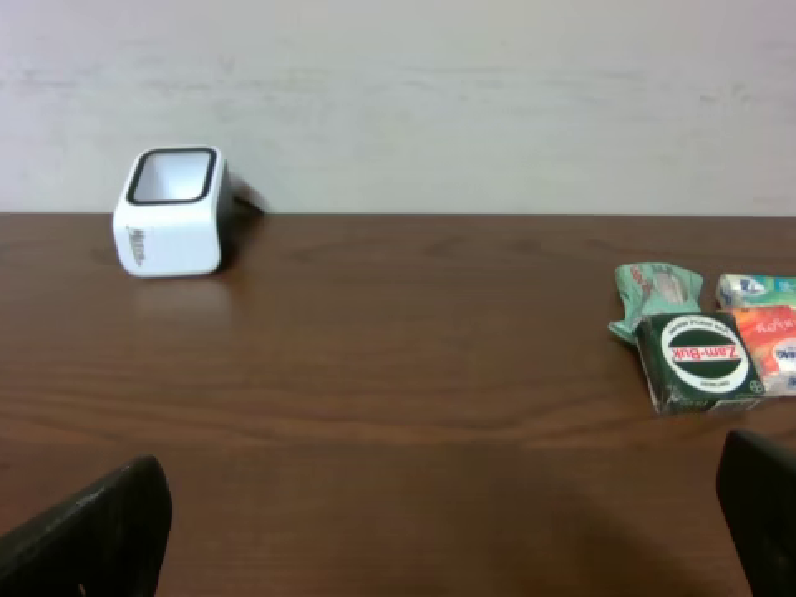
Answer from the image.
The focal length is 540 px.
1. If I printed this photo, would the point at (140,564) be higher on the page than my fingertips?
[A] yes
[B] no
[B]
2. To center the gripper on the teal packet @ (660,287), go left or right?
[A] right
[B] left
[A]
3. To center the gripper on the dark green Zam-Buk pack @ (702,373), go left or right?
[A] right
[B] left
[A]
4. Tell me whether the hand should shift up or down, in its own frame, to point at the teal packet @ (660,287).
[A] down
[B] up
[A]
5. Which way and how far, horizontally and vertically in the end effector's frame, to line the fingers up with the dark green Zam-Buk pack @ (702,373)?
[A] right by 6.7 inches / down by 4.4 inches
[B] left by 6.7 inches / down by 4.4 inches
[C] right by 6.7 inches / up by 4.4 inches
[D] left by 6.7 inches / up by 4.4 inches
[A]
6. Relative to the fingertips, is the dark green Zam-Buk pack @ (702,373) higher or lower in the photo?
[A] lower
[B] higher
[B]
